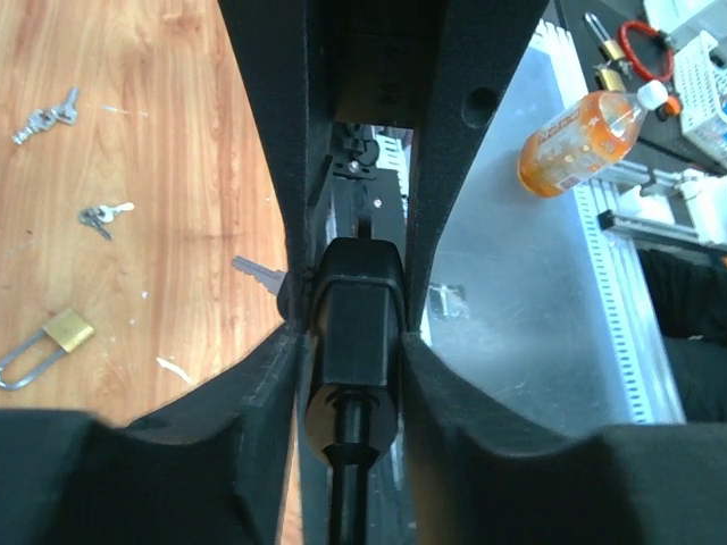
If the robot kept only the left half of the image, would the key located at (66, 114) still be visible?

Yes

Suppose each object is pasted where the other one was. Is the key located at (66, 114) now to the right or left of the orange bottle located at (584, 141)?

Right

If you swept your gaze across the photo from one side edge to the other, which edge, left or right, should you start from to reach the orange bottle located at (584, 141) as early as possible?

Right

